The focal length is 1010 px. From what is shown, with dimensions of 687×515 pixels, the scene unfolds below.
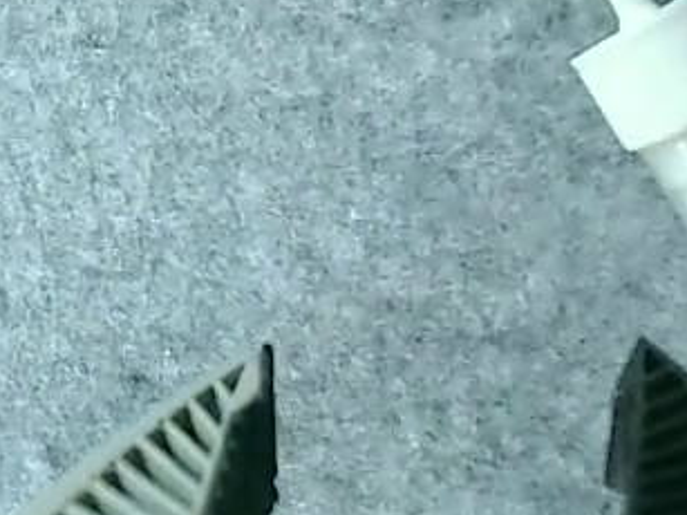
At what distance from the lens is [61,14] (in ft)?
0.759

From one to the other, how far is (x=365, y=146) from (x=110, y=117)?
6.7cm

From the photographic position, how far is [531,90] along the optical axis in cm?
18.1

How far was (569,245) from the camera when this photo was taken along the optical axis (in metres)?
0.189

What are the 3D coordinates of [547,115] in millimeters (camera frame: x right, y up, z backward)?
(37, 26, -181)

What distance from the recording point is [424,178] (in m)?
0.199

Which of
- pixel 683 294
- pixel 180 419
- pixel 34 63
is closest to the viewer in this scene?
pixel 180 419

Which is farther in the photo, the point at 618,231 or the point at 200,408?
the point at 618,231

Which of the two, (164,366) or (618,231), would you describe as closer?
(618,231)

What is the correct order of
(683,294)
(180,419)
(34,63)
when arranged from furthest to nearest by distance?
(34,63), (683,294), (180,419)

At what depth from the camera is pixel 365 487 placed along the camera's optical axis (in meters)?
0.233

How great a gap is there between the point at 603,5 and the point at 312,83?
0.061 metres

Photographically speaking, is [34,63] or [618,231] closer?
[618,231]

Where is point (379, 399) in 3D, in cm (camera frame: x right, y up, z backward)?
(0.8, -3.1, -22.3)

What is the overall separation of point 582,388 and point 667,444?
0.299ft

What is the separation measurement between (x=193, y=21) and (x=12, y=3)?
0.053 metres

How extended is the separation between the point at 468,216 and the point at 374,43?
0.038 m

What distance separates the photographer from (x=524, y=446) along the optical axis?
0.685 feet

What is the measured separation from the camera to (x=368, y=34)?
194 millimetres

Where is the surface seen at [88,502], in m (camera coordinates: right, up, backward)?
(-0.025, -0.024, -0.101)

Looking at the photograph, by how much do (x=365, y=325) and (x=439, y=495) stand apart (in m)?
0.042

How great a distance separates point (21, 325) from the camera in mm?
276

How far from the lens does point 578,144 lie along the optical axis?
18.0 cm
